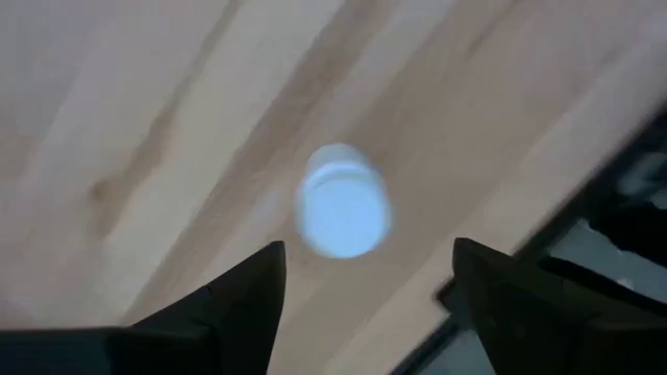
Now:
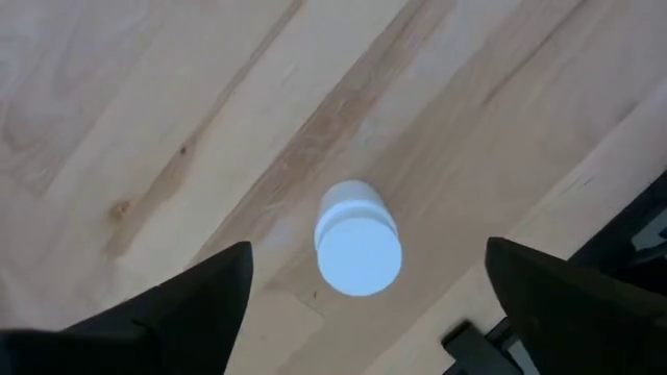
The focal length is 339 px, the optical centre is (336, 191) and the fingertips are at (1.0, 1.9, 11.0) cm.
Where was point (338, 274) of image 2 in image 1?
[325, 236]
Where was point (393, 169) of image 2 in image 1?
[377, 129]
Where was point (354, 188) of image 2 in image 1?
[337, 151]
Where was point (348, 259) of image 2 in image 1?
[334, 221]
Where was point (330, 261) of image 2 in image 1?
[319, 224]
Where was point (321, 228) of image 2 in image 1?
[306, 193]
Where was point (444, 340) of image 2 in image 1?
[439, 293]
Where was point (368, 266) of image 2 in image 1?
[355, 226]
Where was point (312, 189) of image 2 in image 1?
[295, 154]
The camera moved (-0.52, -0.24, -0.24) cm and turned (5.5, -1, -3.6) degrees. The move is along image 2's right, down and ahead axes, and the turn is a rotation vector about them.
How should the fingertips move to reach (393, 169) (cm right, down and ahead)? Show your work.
In image 1: (377, 129)
Lens distortion: small
With the camera's turn undone = (377, 129) rotated by (-5.5, 1, 3.6) degrees = (385, 165)
Shift in x = 385 - 393 = -8 px, too small to triangulate
Depth by eye ~ 21.1 cm
Right of the camera = (x - centre x) * depth / focal length = (393 - 336) * 21.1 / 339 = 3.5 cm
Down from the camera = (y - centre y) * depth / focal length = (169 - 191) * 21.1 / 339 = -1.4 cm
From the fingertips = (right, down, depth) - fingertips = (3.5, -1.4, 21.1) - (1.0, 1.9, 11.0) = (2.5, -3.3, 10.1) cm
Is that point where the fingertips would close? no
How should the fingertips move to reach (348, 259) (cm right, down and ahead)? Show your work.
In image 1: (334, 221)
Lens distortion: small, but there's too little parallax to triangulate reliably
Depth by eye ~ 14.8 cm
Right of the camera = (x - centre x) * depth / focal length = (348 - 336) * 14.8 / 339 = 0.5 cm
Down from the camera = (y - centre y) * depth / focal length = (259 - 191) * 14.8 / 339 = 3.0 cm
From the fingertips = (right, down, depth) - fingertips = (0.5, 3.0, 14.8) - (1.0, 1.9, 11.0) = (-0.5, 1.1, 3.8) cm
Is that point where the fingertips would close? no
